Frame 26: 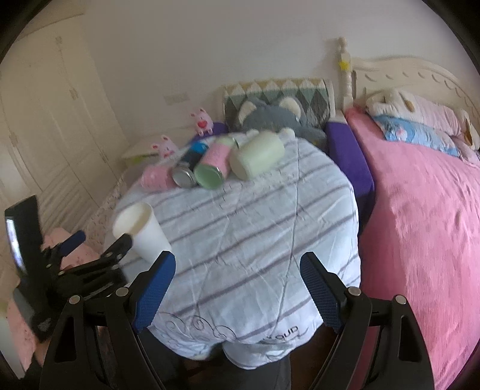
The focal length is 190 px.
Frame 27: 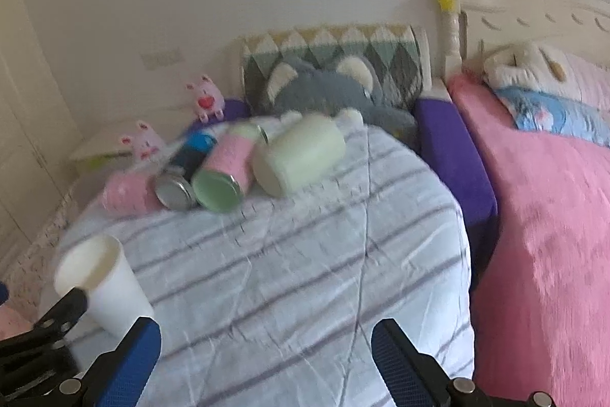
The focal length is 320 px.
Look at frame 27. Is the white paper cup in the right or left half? Left
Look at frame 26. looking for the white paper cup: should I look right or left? Left
